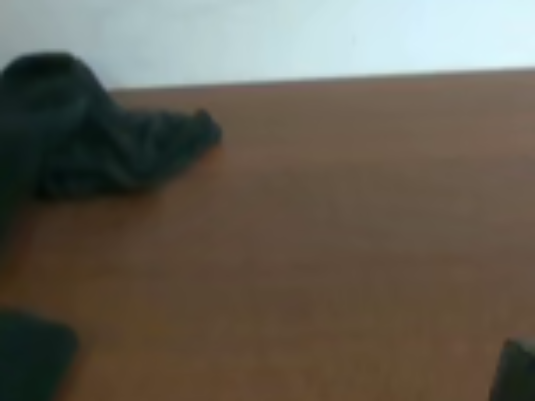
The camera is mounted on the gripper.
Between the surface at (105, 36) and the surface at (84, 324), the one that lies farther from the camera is the surface at (105, 36).
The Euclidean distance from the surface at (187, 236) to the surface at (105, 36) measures 24.9 cm.
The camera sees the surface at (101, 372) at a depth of 32.8 cm.
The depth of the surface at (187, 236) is 42.0 cm.
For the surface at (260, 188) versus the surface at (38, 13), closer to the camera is the surface at (260, 188).
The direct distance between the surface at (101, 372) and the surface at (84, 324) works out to 3.5 cm.
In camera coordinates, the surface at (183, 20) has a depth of 57.9 cm.
